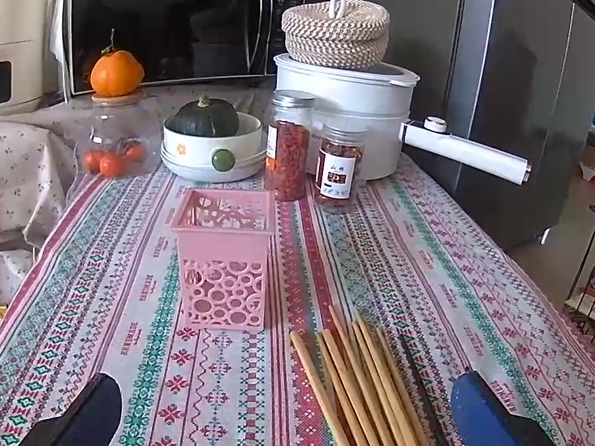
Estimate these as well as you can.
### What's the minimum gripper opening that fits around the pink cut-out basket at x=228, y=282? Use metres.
That'd be about 0.069 metres.

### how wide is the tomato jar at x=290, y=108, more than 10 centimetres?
nope

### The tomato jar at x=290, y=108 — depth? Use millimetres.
The depth is 493 millimetres.

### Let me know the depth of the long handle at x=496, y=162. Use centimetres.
53.3 centimetres.

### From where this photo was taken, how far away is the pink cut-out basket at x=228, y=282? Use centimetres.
About 31.6 centimetres from the camera.

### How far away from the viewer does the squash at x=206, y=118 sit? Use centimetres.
About 55.4 centimetres.

